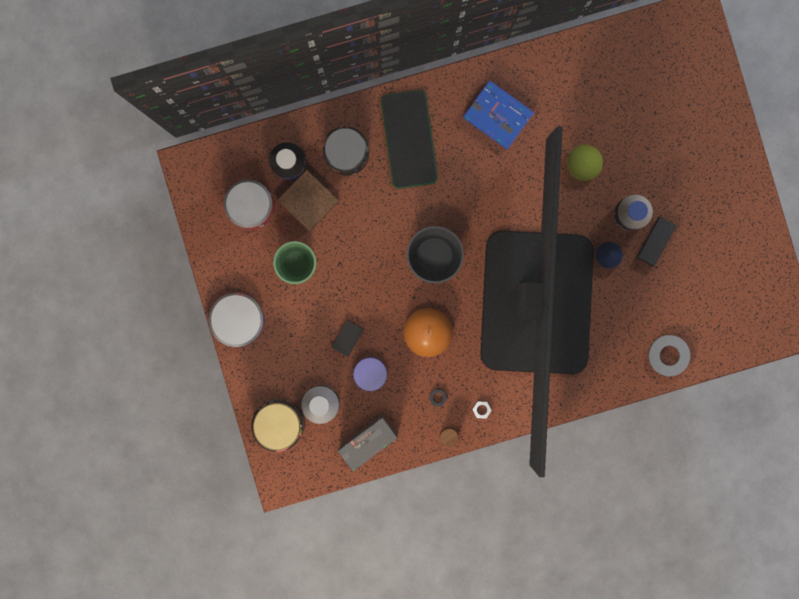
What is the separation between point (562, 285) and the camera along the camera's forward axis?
14.623 ft

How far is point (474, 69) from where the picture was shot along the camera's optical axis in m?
4.468

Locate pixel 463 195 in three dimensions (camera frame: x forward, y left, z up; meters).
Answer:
(4.468, -0.100, 0.164)

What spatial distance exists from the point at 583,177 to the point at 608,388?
0.336m

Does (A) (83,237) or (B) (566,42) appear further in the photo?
(A) (83,237)

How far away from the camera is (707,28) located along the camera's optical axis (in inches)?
175.92

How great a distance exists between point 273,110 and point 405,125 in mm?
818

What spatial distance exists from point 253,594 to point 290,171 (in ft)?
3.745

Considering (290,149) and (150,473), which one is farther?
(150,473)

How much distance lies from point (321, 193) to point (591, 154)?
1.388 ft

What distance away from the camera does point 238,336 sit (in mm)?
4432

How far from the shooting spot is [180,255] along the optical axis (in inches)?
206.16

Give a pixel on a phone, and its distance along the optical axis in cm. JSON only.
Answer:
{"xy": [409, 139], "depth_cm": 446.0}

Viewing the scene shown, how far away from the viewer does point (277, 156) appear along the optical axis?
435.1cm

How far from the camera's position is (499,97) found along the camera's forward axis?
174.82 inches

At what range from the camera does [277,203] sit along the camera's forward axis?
446.8 cm

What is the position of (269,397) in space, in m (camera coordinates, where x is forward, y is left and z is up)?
(4.467, 0.204, -0.154)

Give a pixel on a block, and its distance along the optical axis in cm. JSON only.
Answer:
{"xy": [347, 338], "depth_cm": 445.2}
